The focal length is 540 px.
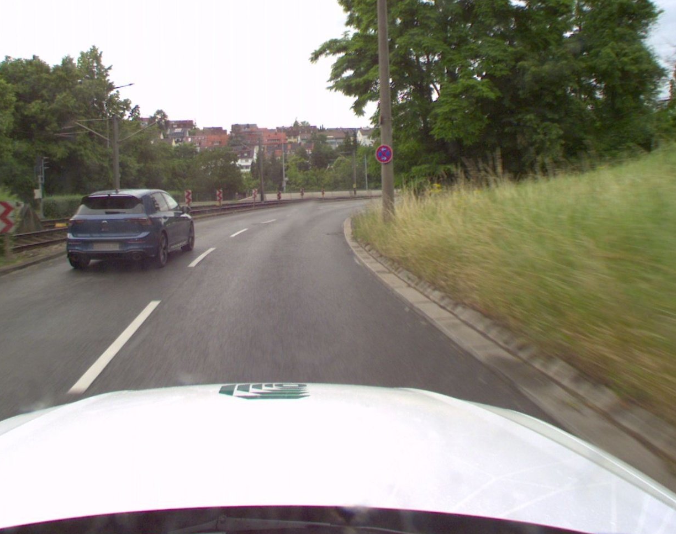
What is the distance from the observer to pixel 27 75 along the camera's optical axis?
42.6 m

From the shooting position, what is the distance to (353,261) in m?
10.6

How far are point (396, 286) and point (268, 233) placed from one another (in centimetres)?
925

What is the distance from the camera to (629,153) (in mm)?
23556

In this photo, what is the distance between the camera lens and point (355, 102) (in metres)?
25.1

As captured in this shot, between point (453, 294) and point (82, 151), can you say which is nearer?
point (453, 294)

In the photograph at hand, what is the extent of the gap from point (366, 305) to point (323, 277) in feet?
6.46

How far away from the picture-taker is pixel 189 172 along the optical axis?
71.8m

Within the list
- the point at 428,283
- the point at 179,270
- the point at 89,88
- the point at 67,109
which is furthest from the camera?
the point at 89,88

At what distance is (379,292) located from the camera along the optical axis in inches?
305

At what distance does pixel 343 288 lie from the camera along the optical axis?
790 cm

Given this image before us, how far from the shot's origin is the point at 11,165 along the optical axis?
38.1 metres

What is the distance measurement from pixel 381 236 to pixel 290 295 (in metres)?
3.89

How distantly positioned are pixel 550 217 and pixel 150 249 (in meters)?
6.03

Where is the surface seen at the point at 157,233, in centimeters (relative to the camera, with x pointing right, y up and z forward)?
(-326, 57, 925)

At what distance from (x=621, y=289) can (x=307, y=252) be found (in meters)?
8.18

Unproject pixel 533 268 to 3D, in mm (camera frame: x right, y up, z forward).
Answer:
(1631, 26, 4986)

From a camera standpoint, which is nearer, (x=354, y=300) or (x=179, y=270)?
(x=354, y=300)

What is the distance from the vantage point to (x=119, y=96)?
1955 inches

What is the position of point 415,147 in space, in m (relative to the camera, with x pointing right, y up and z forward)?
(3.43, 5.48, 25.07)

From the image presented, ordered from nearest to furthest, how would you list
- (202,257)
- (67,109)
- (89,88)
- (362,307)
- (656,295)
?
(656,295) → (362,307) → (202,257) → (67,109) → (89,88)

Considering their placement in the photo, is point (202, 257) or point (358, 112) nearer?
point (202, 257)

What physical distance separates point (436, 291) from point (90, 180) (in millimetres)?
45233
